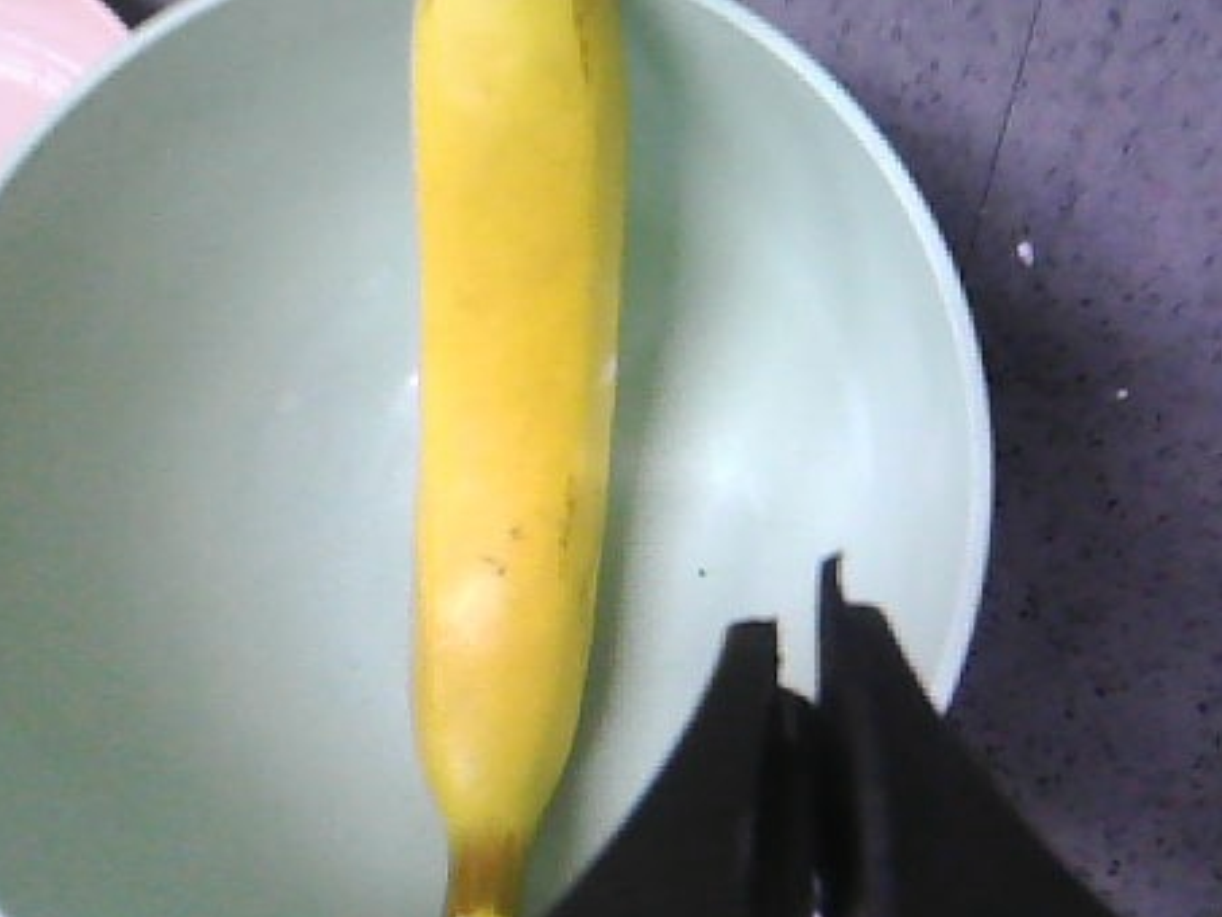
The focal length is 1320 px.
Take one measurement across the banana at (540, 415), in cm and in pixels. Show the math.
Actual span ≈ 3.7 cm
Opposite edges: (422, 415), (610, 415)
Span in pixels = 610 - 422 = 188 px
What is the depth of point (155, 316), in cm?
27.9
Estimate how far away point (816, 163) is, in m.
0.25
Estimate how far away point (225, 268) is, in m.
0.29
